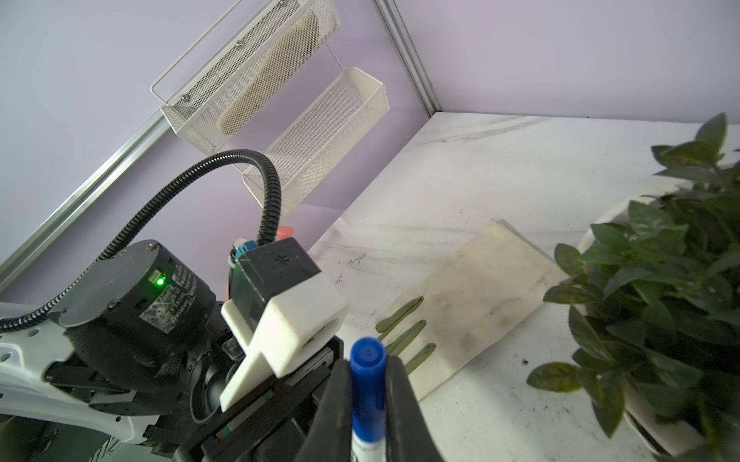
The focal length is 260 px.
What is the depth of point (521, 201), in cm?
38.9
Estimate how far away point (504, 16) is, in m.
0.419
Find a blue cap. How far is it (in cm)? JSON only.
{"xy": [368, 350], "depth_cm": 8.4}
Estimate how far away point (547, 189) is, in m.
0.374
